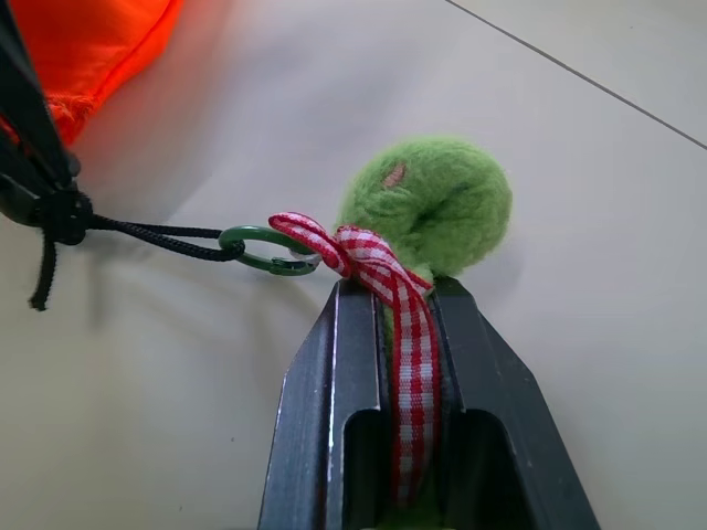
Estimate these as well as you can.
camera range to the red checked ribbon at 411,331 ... 6.6 cm
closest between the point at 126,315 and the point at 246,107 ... The point at 126,315
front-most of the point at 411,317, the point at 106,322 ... The point at 411,317
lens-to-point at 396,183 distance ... 8.8 cm
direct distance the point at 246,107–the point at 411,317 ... 11.2 cm
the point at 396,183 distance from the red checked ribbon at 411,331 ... 3.5 cm
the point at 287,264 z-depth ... 10.2 cm
